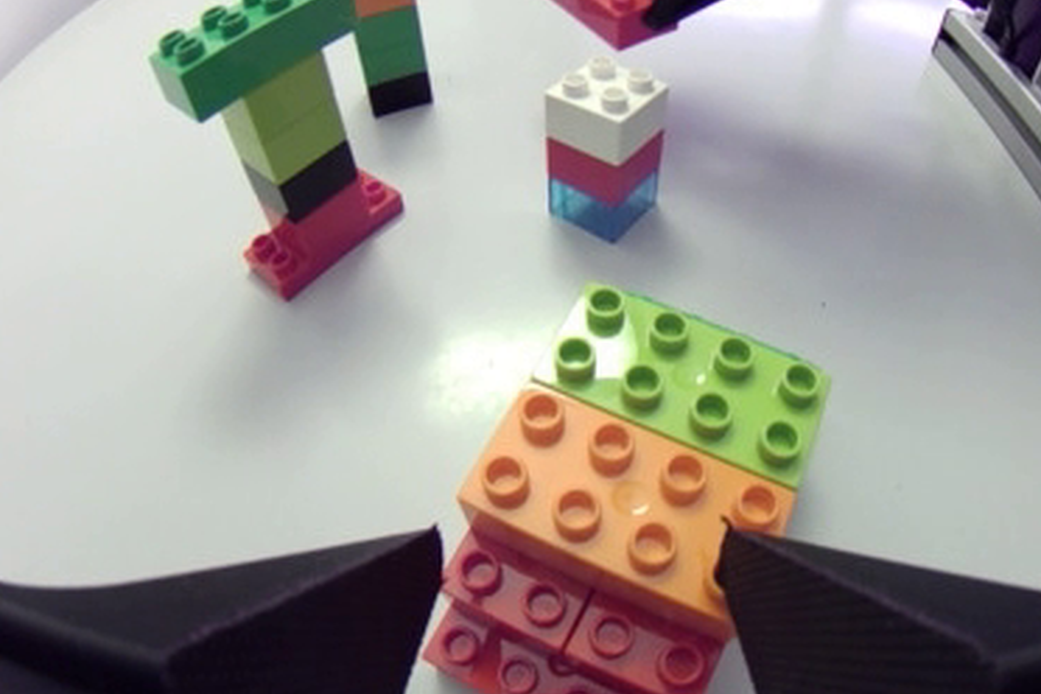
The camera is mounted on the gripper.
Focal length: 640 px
viewer distance to the brick near (647, 359): 14.0 centimeters
the brick near (647, 359) actual length: 6.1 centimeters
